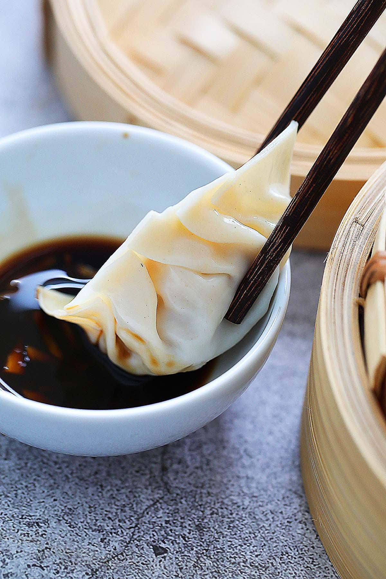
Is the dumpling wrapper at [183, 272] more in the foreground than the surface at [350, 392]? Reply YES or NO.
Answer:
NO.
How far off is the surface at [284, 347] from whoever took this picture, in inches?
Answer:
11.5 in.
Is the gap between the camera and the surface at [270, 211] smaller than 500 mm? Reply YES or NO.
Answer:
YES.
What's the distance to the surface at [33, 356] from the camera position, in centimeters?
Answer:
25.5 cm.
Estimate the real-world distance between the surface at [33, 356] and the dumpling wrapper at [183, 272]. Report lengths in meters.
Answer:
0.051 m.
